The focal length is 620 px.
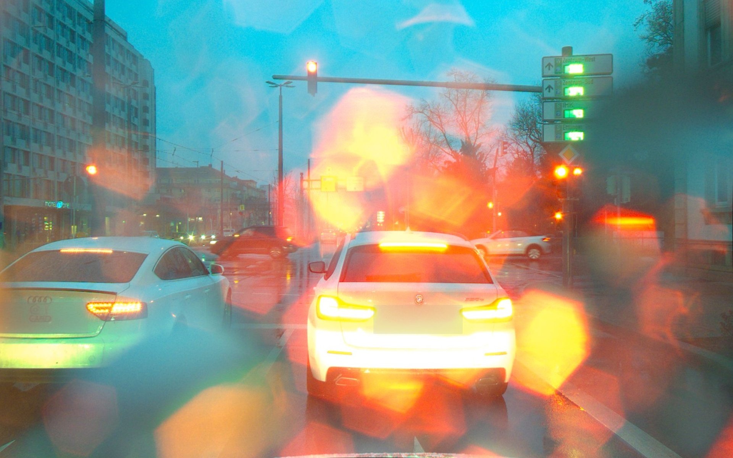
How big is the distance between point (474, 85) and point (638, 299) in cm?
697

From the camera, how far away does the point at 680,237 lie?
18515mm

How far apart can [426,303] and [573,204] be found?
76432 millimetres

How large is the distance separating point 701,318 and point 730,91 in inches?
340

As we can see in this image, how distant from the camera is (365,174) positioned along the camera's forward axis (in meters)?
69.3

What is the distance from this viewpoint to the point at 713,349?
25.9 feet

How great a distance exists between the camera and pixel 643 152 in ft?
52.2

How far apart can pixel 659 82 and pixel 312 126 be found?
55.2 meters

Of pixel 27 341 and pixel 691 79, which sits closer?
pixel 27 341

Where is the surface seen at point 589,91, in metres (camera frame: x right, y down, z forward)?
(5.71, -3.36, 16.20)

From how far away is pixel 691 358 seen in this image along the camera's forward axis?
7657 millimetres

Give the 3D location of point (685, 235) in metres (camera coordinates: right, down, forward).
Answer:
(9.25, 0.28, 18.20)

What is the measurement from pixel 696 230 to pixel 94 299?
17.2 meters

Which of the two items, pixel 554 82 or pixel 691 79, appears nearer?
pixel 554 82

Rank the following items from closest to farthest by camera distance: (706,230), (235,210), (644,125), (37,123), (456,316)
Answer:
(456,316), (644,125), (706,230), (235,210), (37,123)

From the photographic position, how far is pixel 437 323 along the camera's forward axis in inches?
190

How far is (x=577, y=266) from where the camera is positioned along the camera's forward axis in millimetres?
4843

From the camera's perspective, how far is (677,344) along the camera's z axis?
26.5ft

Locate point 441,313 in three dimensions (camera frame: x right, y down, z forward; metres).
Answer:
(0.55, 0.66, 4.85)

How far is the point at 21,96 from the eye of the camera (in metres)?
70.1

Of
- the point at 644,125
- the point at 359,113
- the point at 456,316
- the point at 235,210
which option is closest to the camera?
the point at 456,316

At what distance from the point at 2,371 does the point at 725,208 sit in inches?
653

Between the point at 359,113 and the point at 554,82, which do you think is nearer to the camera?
the point at 554,82
